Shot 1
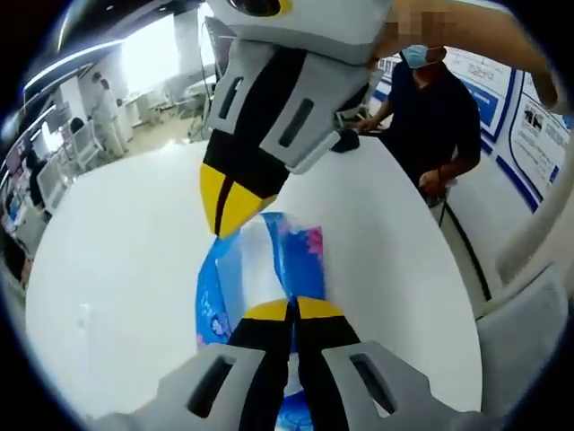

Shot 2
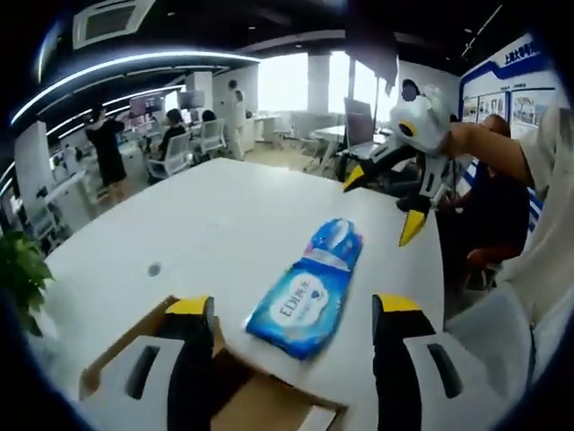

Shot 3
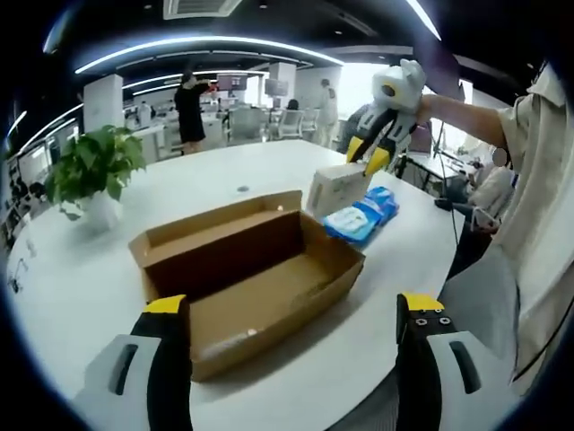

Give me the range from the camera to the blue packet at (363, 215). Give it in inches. 17.6 inches
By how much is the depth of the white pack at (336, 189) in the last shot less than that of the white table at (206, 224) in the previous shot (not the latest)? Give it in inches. 10.6 inches
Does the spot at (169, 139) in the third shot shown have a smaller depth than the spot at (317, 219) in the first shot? no
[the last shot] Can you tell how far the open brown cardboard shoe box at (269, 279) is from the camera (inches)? 12.5 inches
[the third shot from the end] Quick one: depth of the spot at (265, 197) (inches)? 3.8 inches
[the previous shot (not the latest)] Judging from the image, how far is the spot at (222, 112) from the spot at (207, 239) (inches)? 137.2 inches
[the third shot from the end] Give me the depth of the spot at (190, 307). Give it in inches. 6.7 inches
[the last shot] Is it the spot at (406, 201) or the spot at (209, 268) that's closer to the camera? the spot at (209, 268)
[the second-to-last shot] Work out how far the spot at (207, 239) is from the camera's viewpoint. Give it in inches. 17.7 inches
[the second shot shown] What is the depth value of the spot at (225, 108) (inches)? 119.3 inches
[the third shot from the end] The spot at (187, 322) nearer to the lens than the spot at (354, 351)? no
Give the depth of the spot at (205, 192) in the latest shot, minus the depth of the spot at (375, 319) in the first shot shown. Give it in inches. 15.5 inches
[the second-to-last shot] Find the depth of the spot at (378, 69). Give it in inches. 25.4 inches
